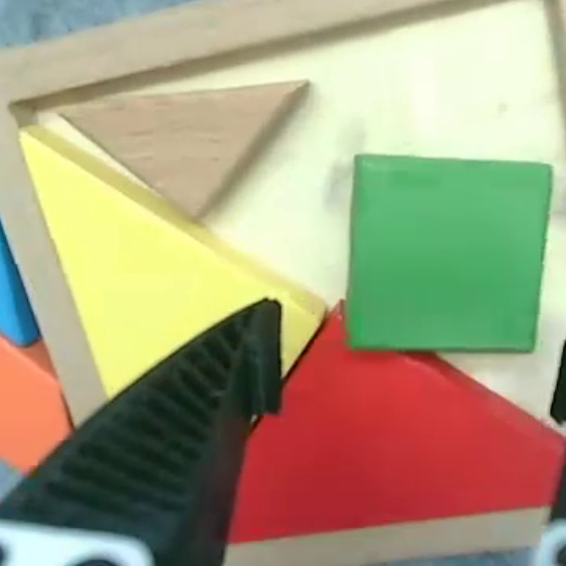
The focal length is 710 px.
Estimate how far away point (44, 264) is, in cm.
14.3
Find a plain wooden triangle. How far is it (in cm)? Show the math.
Position in the image: (189, 134)
Endpoints: (185, 92), (195, 219)
Apparent span = √((195 - 185)² + (219 - 92)²) = 127 px
Physical span ≈ 2.4 cm
Depth = focal length × physical span / apparent span = 710 × 2.4 / 127 = 13.4 cm
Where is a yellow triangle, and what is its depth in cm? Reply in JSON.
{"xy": [134, 268], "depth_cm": 14.0}
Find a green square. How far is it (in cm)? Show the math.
Position in the image: (448, 252)
Endpoints: (349, 251), (543, 259)
Apparent span = √((543 - 349)² + (259 - 251)²) = 194 px
Physical span ≈ 3.5 cm
Depth = focal length × physical span / apparent span = 710 × 3.5 / 194 = 12.8 cm
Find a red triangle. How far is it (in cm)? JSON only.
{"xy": [393, 433], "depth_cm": 14.3}
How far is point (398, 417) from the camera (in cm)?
14.2
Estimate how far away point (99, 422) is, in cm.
9.3
